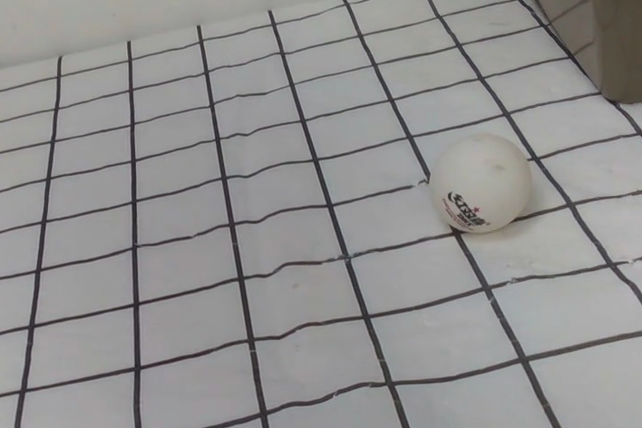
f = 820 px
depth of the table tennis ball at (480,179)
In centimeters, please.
31.9 cm
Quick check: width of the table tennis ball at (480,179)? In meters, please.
0.038 m
